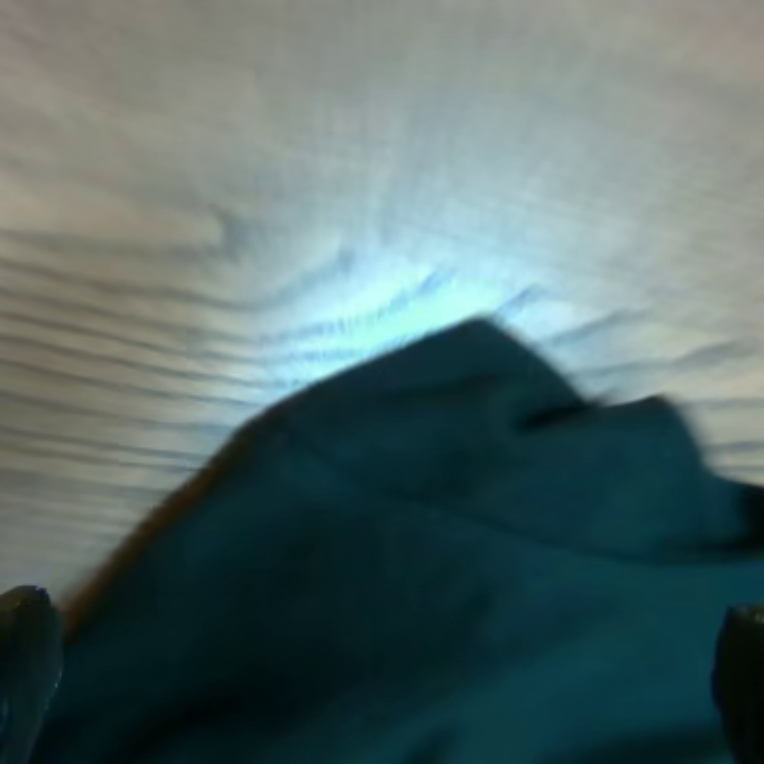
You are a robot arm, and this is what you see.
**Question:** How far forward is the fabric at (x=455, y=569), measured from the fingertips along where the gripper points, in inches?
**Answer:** Around 4.0 inches.

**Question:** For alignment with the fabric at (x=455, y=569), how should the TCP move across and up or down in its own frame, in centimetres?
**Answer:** Right by 2.1 centimetres, then down by 7.8 centimetres.

